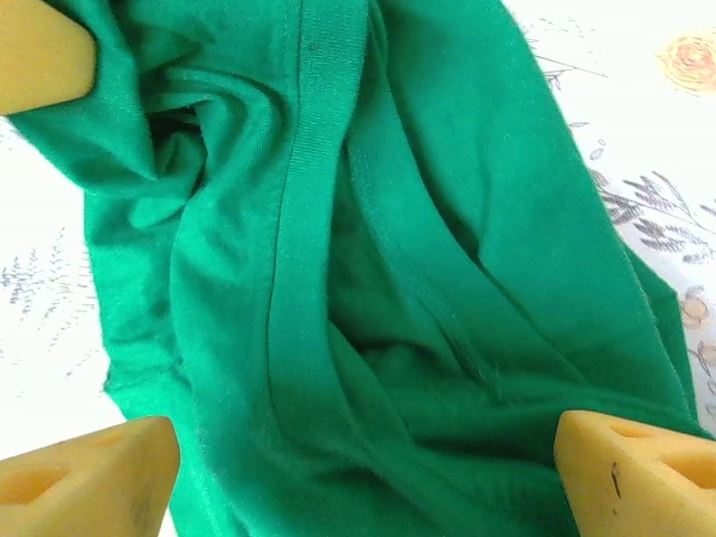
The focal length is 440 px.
> Estimate the camera's range to pixel (285,119).
approximately 13.8 centimeters
> What distance is pixel (604,300) from the camera at?
approximately 13.5 centimeters
> For this image, determine the depth of pixel (418,498).
approximately 10.8 centimeters
